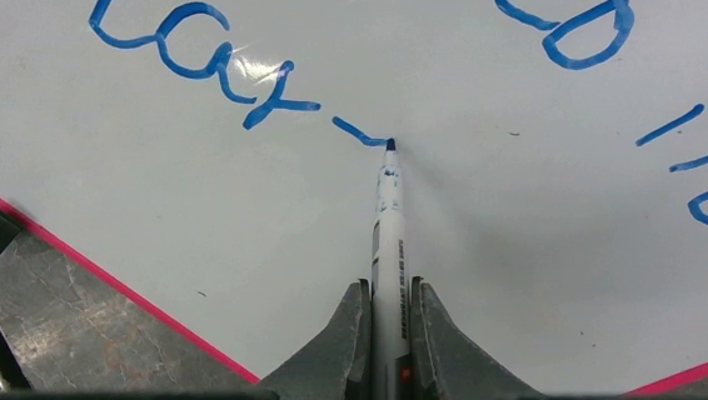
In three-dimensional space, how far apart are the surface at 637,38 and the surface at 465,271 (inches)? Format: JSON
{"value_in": 3.9}
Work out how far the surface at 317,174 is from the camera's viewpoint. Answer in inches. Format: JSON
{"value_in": 7.8}
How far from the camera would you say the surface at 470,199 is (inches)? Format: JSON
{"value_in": 7.3}
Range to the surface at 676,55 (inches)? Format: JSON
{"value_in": 5.7}
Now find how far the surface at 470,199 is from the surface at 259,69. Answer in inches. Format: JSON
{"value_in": 3.3}
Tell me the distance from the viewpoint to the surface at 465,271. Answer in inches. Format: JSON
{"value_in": 8.0}
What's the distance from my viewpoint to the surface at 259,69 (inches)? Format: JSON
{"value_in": 7.2}
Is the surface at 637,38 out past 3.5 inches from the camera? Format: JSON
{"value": true}
